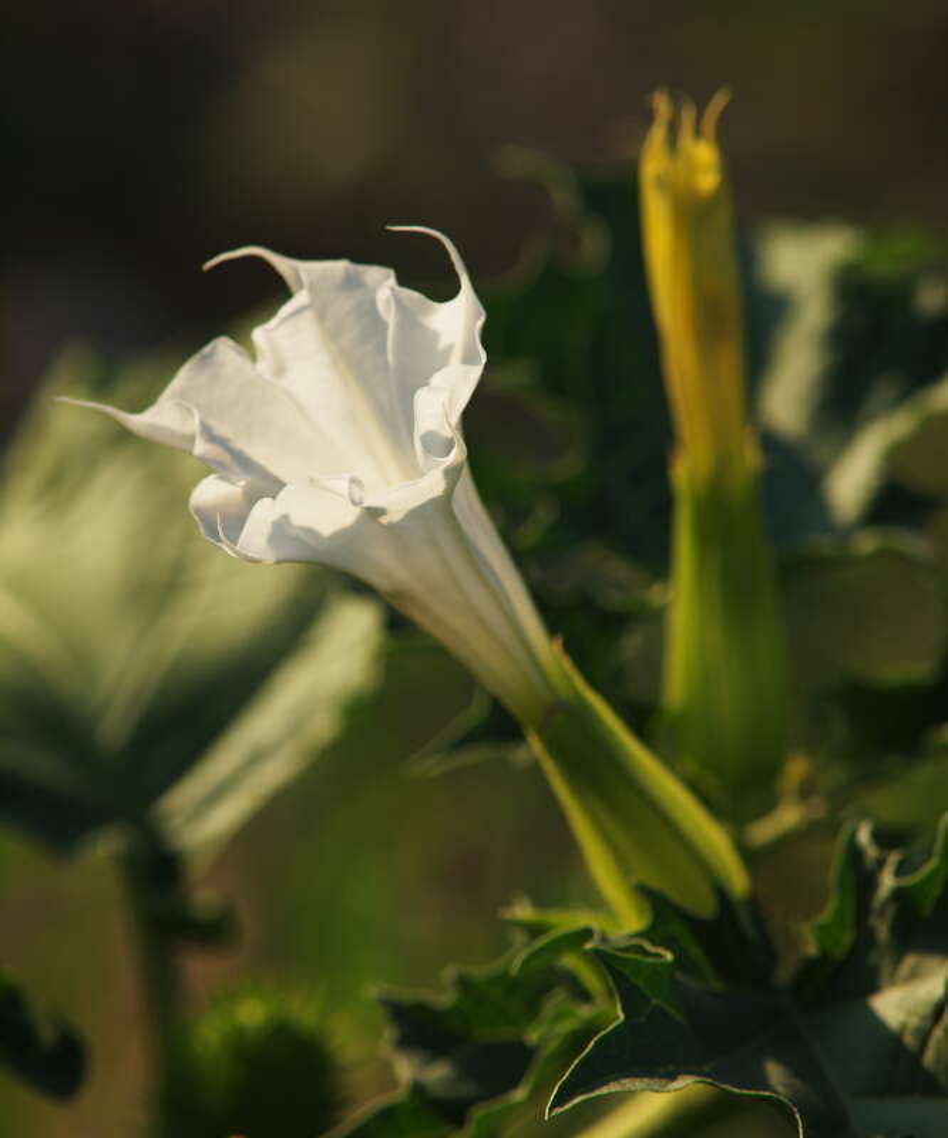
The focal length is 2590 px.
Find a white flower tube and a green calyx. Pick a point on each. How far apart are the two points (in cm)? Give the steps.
White flower tube: pixel (420, 535), depth ≈ 23.2 cm
Green calyx: pixel (725, 636), depth ≈ 28.3 cm
Difference across the image ≈ 3.4 cm
Depth difference = 28.3 − 23.2 = 5.1 cm
Straight-line distance = √(difference across the image² + depth difference²) = √(3.4² + 5.1²) = 6.1 cm
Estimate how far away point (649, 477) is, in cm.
32.3
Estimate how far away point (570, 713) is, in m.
0.245
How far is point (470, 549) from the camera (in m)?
0.236
